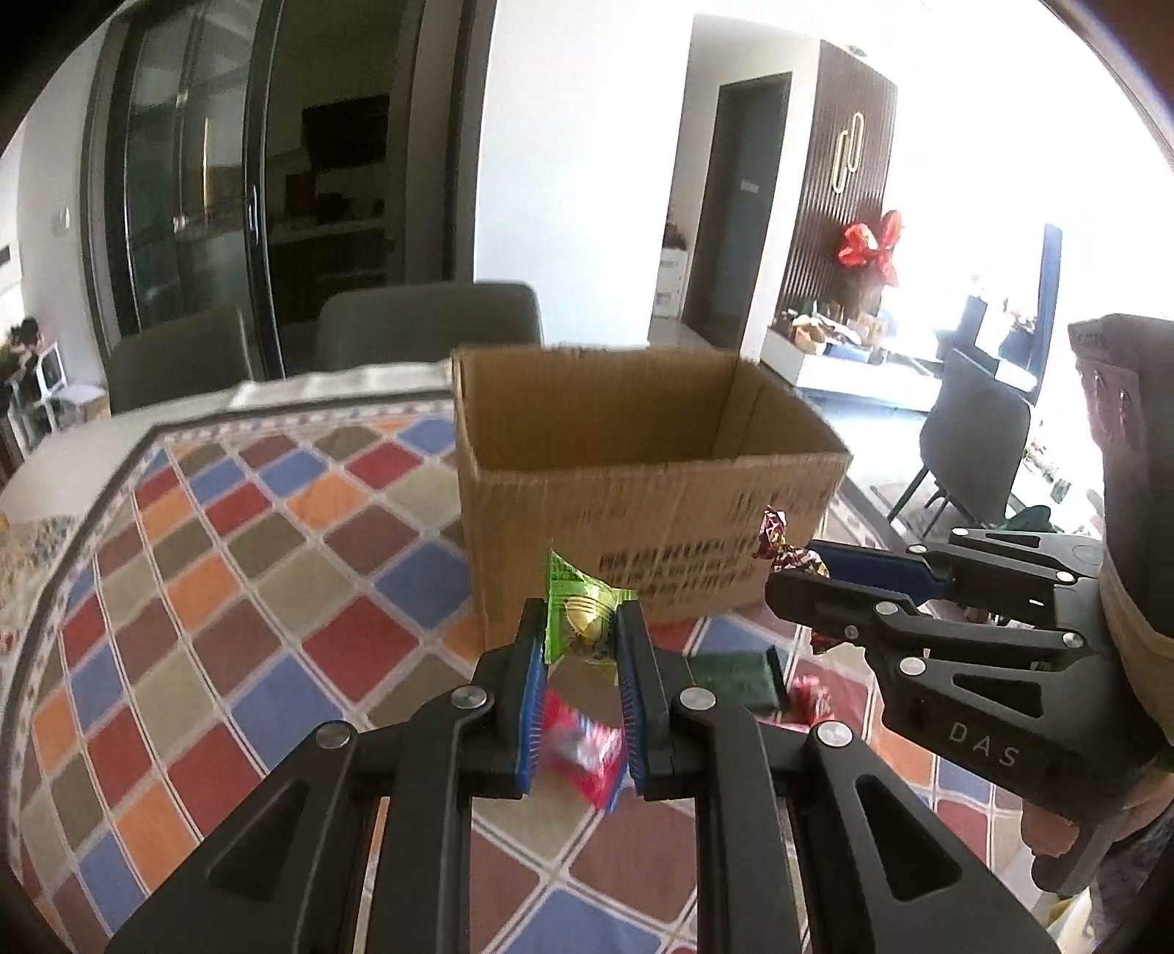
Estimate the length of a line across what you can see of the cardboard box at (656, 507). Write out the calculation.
Physical size ≈ 19.7 cm
Edges: (644, 350), (666, 620)
Size in the image = √((666 - 644)² + (620 - 350)²) = 271 px
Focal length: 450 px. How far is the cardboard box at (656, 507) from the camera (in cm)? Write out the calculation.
Distance = focal length · physical size / size in the image = 450 · 19.7 / 271 = 32.7 cm
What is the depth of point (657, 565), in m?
0.254
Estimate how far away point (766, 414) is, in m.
0.328
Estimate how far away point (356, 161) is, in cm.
226.0
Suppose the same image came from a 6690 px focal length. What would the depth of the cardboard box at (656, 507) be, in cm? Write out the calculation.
Distance = focal length · physical size / size in the image = 6690 · 19.7 / 271 = 486.3 cm
